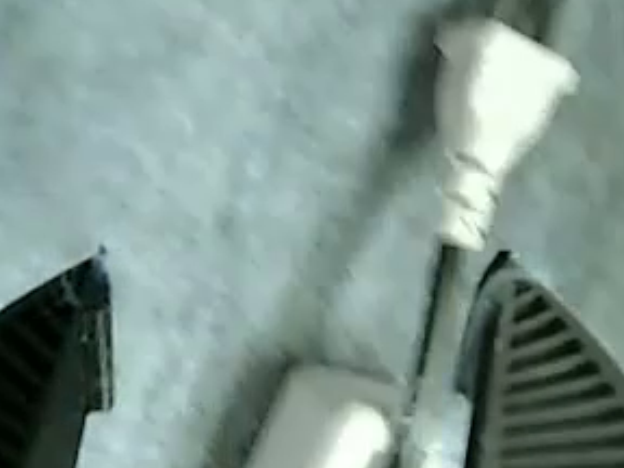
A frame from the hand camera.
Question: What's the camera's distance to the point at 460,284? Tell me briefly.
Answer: 175 millimetres.

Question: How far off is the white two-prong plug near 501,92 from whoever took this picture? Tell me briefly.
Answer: It's 171 millimetres away.

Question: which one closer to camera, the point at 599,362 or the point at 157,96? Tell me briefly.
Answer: Going with the point at 599,362.

